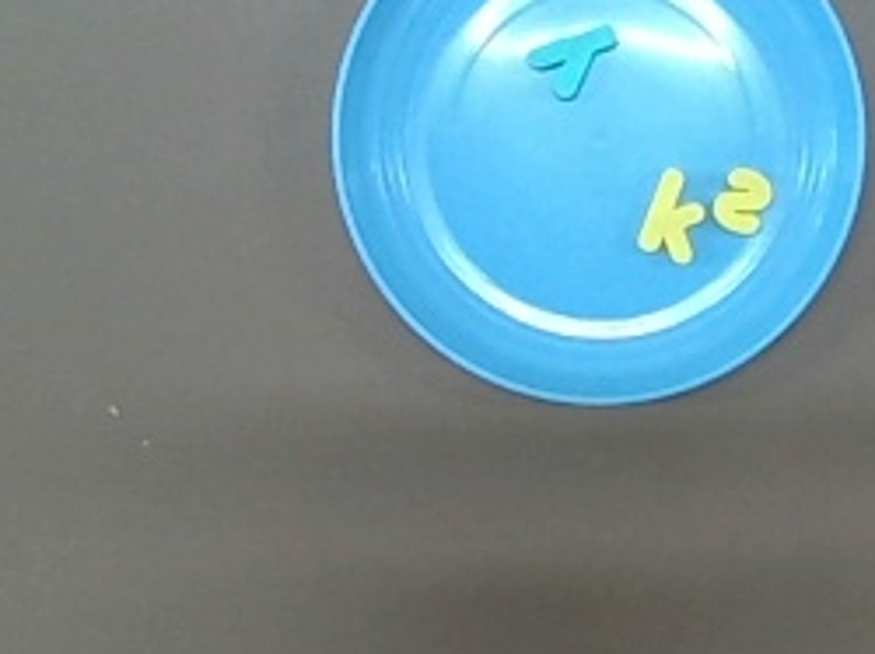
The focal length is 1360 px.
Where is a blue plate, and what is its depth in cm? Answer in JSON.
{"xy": [600, 127], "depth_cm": 52.1}
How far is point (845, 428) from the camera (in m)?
0.54
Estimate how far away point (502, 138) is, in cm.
52.1
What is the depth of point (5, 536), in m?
0.55
